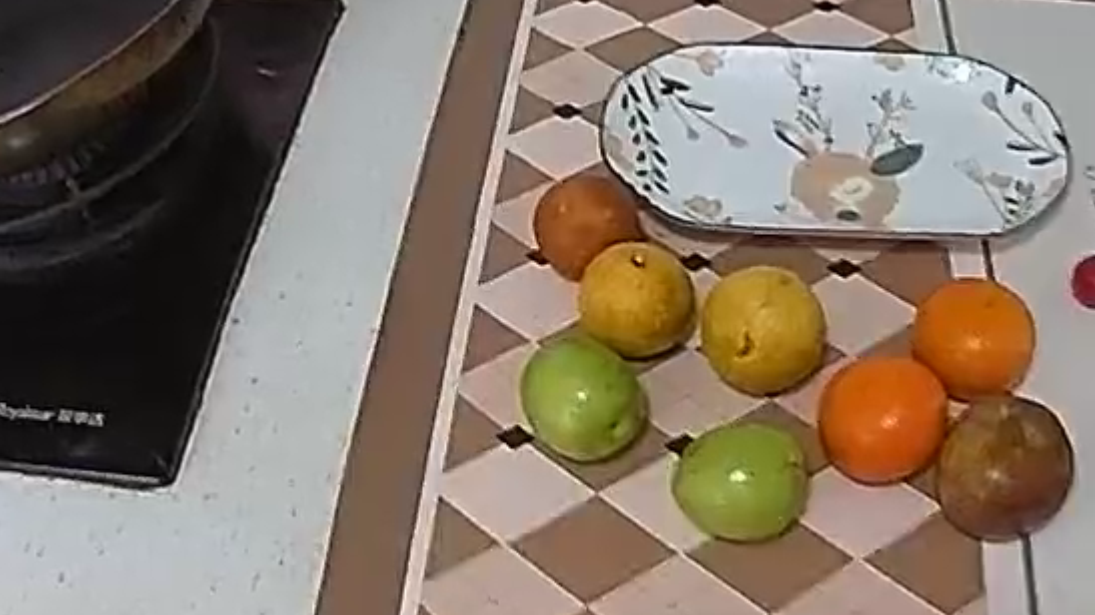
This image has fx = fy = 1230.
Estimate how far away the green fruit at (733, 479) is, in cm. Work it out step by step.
True size ≈ 6.0 cm
Endpoints: (674, 474), (805, 487)
Size in the image = sqrt((805 - 674)^2 + (487 - 474)^2) = 132 px
Distance from the camera = focal length * true size / size in the image = 1230 * 6.0 / 132 = 55.9 cm
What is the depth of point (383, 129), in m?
0.748
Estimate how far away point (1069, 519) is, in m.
0.570
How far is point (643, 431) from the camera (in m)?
0.604
